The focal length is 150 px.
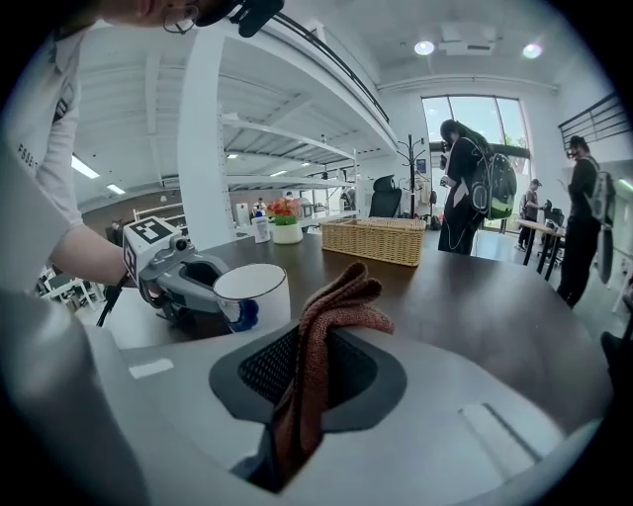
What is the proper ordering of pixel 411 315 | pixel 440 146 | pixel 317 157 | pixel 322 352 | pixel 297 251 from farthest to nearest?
pixel 440 146 → pixel 317 157 → pixel 297 251 → pixel 411 315 → pixel 322 352

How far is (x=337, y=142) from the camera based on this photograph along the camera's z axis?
12.028ft

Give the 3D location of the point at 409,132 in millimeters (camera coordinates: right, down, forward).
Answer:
(2966, -3506, 3544)

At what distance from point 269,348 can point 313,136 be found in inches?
175.78

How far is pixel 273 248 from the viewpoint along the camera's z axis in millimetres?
573

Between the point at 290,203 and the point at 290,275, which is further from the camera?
the point at 290,203

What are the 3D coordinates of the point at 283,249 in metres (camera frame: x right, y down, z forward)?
(-0.118, 0.017, 0.547)

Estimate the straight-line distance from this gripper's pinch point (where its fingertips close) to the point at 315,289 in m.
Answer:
0.19

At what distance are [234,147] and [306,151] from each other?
34.20 inches

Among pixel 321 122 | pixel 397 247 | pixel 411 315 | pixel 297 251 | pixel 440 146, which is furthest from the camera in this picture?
pixel 440 146

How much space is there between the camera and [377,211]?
1455 mm

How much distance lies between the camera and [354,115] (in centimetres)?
205.9

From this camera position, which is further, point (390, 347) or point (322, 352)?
point (322, 352)

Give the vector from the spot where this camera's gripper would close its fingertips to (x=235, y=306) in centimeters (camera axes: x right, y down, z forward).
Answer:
(-6.3, 0.2, 1.1)

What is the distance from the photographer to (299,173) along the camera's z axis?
16.474 ft

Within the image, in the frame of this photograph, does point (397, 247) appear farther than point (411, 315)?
Yes

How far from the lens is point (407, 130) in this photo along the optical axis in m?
3.56

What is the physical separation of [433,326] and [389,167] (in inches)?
214.62

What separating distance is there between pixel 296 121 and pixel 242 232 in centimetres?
289.8

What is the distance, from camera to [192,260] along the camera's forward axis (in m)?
0.19

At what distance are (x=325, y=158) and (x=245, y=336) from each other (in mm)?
2495

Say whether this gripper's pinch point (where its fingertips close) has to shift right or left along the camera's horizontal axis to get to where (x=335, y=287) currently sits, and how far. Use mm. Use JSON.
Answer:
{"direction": "right", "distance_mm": 21}

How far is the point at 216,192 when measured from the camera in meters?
0.78

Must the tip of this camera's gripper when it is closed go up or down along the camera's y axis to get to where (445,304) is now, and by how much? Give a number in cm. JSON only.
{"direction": "down", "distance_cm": 4.9}

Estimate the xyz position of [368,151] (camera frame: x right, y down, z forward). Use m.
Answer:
(1.840, -3.223, 4.513)

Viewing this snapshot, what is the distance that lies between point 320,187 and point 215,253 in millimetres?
1769

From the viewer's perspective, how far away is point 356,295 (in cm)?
9.8
